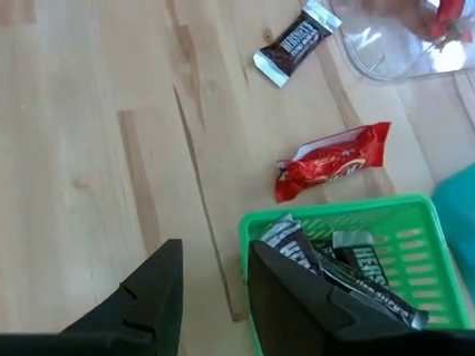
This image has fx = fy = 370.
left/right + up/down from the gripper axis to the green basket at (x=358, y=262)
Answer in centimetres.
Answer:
Move the gripper 9.2 centimetres right and 5.8 centimetres down.
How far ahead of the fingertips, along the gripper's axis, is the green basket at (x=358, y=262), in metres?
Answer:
The green basket at (x=358, y=262): 0.097 metres.
